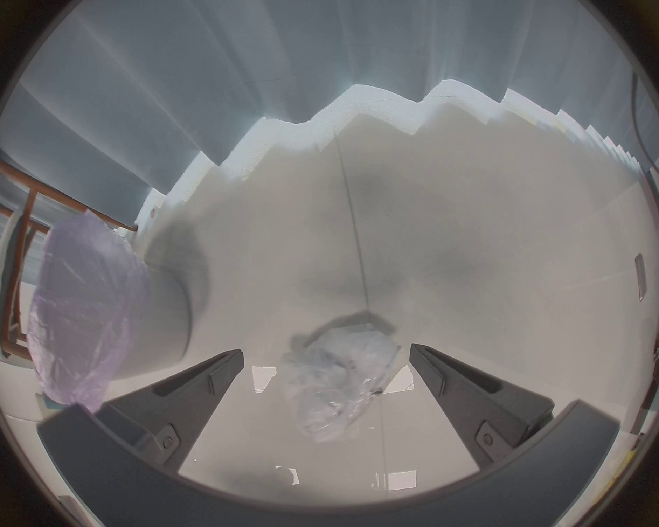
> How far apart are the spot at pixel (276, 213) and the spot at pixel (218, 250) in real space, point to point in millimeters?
approximately 116 mm
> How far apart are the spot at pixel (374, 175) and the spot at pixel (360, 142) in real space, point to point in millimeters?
approximately 68 mm
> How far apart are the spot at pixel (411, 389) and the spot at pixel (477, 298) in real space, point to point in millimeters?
approximately 115 mm
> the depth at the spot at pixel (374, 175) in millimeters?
approximately 219 mm
